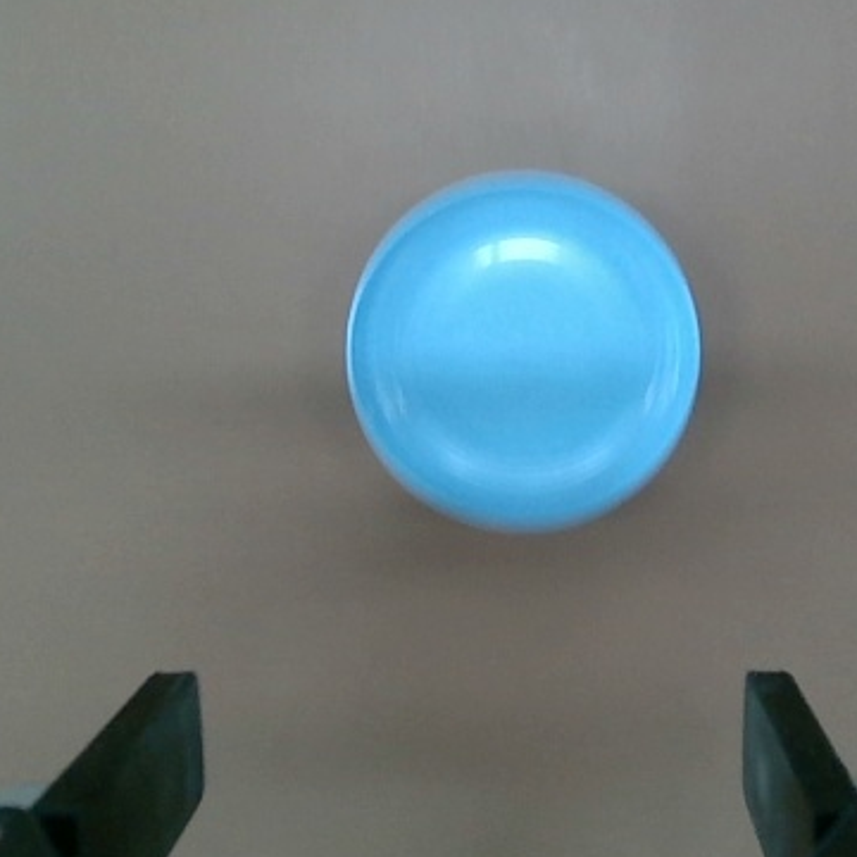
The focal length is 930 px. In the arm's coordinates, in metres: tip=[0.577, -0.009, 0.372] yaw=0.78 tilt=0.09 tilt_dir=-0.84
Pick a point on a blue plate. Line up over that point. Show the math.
Blue plate: at (522, 332)
Where the gripper would land: (518, 335)
Offset right in the picture ≈ 0.002 m
Offset up in the picture ≈ 0.002 m
Picture right, in the arm's axes = (cos(yaw), sin(yaw)) = (cos(0.78), sin(0.78)) = (0.711, 0.703)
Picture up, in the arm's axes = (-sin(yaw), cos(yaw)) = (-0.703, 0.711)
Move = offset right × picture right + offset up × picture up = 0.002 × (0.711, 0.703) + 0.002 × (-0.703, 0.711) = (0.000, 0.003) m
Target = tip + move = (0.577, -0.009) + (0.000, 0.003) = (0.577, -0.006) m
Length of the move = √(0.000² + 0.003²) = 0.003 m
Lined up before moving (within 0.02 m)? 0.003 < 0.02, so yes
